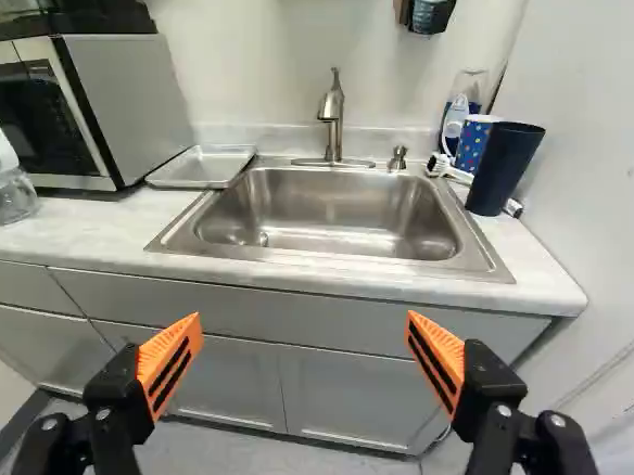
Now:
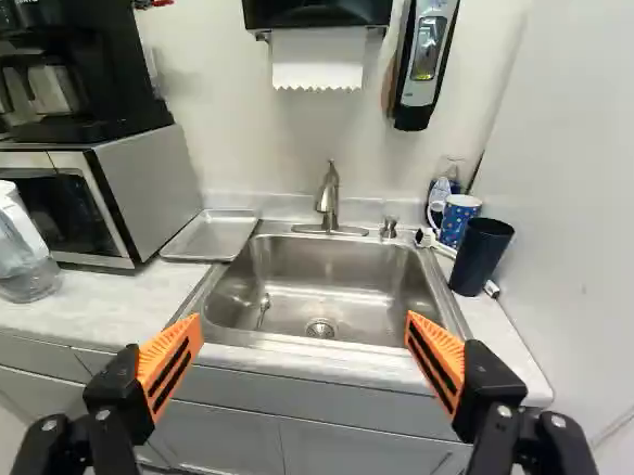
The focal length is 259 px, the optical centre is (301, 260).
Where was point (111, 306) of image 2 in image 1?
[91, 226]
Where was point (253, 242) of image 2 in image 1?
[249, 175]
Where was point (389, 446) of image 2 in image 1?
[395, 377]
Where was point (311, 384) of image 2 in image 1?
[313, 299]
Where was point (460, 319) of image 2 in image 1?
[481, 237]
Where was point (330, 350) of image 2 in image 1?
[336, 261]
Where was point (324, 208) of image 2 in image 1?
[327, 115]
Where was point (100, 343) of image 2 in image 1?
[79, 258]
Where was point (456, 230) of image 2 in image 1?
[474, 153]
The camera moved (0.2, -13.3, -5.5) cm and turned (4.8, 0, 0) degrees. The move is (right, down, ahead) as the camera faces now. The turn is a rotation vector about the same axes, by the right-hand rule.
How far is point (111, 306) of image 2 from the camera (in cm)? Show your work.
Same point in image 1: (91, 226)
Lens distortion: small
Without the rotation = (91, 226) rotated by (-4.8, 0, 0) degrees = (93, 248)
Parallax in y = 248 - 306 = -58 px
Pixels from centre = 248 - 260 = -12 px
Depth = (focal length * move down - pixels from centre * move ahead) / parallax = (259 * (-13.3) - (-12) * (-5.5)) / (-58) = (-3444.7 - 66) / (-58) = -3510.7 / (-58) = 60.5 cm
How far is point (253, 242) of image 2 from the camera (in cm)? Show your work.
Same point in image 1: (249, 175)
Lens distortion: small
Without the rotation = (249, 175) rotated by (-4.8, 0, 0) degrees = (250, 198)
Parallax in y = 198 - 242 = -44 px
Pixels from centre = 198 - 260 = -62 px
Depth = (focal length * move down - pixels from centre * move ahead) / parallax = (259 * (-13.3) - (-62) * (-5.5)) / (-44) = (-3444.7 - 341) / (-44) = -3785.7 / (-44) = 86.0 cm
